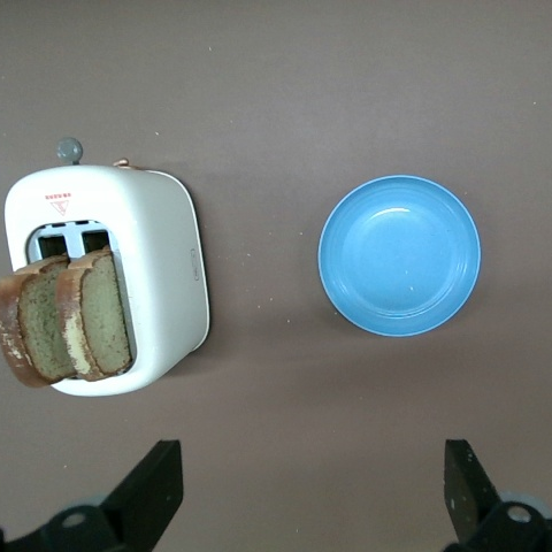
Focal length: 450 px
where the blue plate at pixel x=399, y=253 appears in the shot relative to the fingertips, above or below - above
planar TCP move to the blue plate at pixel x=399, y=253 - right by 8.1 cm / up by 6.1 cm
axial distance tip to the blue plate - 40.6 cm
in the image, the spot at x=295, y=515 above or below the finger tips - below
